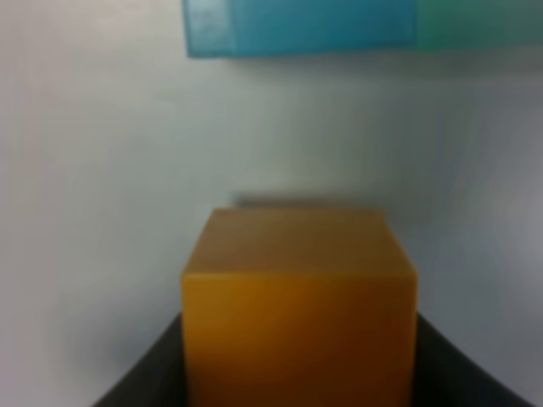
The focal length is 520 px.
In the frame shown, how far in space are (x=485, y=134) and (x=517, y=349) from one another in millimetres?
64

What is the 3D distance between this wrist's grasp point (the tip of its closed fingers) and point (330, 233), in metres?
0.031

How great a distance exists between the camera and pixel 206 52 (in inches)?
3.76

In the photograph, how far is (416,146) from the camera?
0.138 meters

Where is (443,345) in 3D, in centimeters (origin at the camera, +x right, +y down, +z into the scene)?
(3.4, 2.8, 10.4)

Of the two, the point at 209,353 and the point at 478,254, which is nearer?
the point at 209,353

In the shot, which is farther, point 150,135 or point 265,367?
point 150,135

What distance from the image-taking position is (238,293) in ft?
0.284

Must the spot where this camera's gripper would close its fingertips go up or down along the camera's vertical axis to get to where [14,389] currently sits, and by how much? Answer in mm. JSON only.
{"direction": "down", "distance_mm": 25}

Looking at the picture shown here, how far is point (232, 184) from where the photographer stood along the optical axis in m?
0.137

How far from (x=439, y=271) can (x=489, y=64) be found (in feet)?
0.190

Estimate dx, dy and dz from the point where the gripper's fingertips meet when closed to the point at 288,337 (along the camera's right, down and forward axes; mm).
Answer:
(0, -7, -32)

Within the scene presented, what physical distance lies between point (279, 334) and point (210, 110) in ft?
0.216

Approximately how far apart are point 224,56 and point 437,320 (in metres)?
0.103

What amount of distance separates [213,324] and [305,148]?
62mm

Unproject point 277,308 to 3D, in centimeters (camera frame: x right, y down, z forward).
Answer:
(0.1, 1.7, 8.7)

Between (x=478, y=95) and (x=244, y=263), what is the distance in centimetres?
8.3

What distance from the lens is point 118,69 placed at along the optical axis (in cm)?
12.9

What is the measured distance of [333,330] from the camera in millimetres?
88

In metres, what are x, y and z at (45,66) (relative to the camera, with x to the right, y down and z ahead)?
(-0.056, -0.034, 0.128)

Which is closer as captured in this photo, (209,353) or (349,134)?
(209,353)

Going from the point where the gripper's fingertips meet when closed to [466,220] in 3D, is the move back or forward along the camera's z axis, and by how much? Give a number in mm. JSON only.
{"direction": "forward", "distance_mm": 25}

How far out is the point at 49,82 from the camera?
129 millimetres

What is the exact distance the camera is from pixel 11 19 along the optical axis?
0.406 ft

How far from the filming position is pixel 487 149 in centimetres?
13.9
